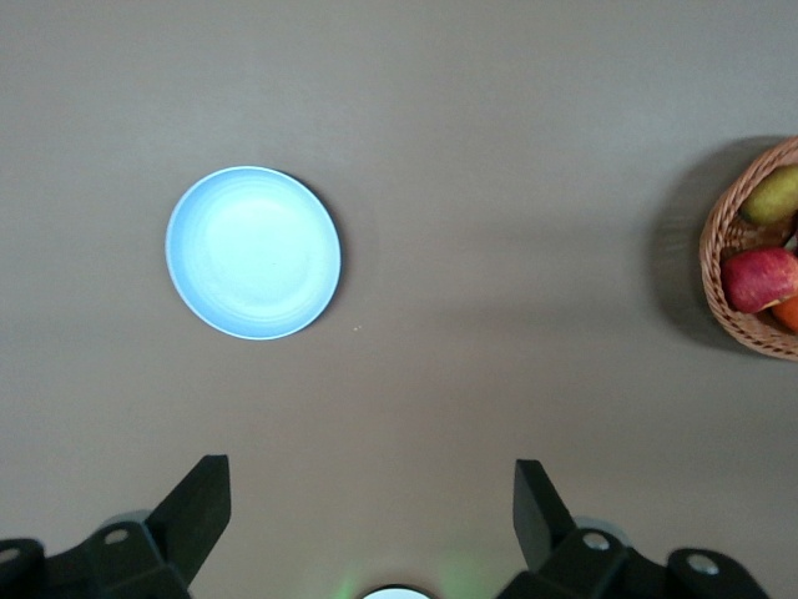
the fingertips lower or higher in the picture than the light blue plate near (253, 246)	lower
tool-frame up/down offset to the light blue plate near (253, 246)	up: 0.095 m
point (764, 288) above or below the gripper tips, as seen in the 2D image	above
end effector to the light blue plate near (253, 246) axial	0.408 m
